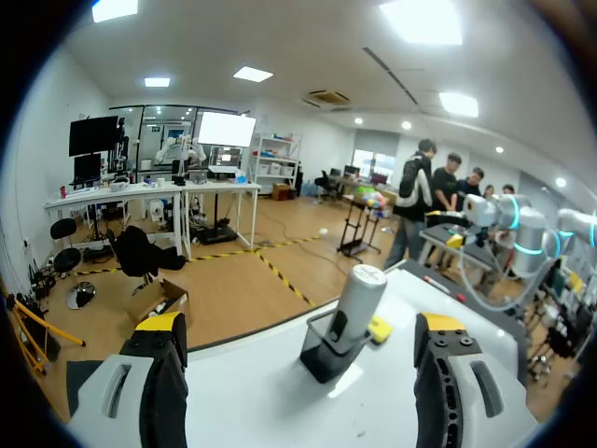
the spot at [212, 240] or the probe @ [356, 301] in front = The probe @ [356, 301]
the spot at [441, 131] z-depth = 317.1 cm
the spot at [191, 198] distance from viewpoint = 281.6 cm
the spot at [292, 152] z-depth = 492.2 cm
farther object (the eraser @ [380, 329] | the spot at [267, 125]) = The spot at [267, 125]
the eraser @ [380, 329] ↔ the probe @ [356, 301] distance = 21.3 cm
